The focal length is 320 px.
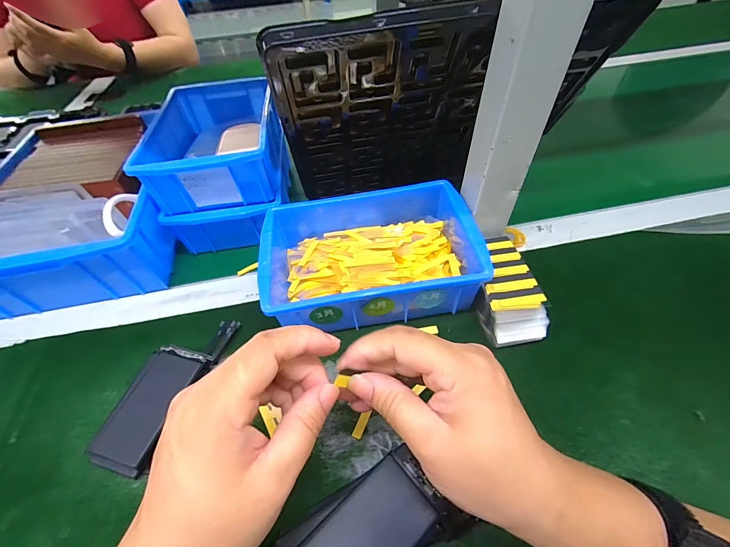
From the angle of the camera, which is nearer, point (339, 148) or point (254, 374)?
point (254, 374)

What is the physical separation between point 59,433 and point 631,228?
60.5 cm

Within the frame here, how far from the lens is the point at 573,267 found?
0.35 metres

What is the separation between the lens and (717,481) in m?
0.22

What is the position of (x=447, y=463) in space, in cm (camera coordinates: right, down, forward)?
(3.7, 8.5, 14.5)

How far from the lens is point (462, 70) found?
0.913 ft

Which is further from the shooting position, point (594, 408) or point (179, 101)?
point (179, 101)

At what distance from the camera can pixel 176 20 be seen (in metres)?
0.80

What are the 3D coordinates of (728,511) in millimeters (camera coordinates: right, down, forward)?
(239, 157, 214)

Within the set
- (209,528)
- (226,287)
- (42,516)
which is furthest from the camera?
(226,287)

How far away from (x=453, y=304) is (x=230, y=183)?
0.827 ft

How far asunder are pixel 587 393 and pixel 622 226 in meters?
0.23

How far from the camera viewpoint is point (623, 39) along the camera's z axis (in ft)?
0.88

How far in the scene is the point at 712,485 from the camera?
8.75 inches

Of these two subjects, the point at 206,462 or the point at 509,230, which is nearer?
the point at 206,462

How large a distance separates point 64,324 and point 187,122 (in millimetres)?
284

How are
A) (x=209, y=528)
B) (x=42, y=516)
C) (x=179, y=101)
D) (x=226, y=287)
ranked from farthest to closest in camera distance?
(x=179, y=101) → (x=226, y=287) → (x=42, y=516) → (x=209, y=528)

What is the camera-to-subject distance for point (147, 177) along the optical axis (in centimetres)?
31.1

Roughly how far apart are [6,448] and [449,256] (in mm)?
414

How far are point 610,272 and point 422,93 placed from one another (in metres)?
0.27

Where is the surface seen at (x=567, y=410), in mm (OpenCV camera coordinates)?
(159, 108, 256)

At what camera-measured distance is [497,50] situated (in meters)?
0.23

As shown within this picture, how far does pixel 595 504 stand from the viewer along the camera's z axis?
5.72 inches
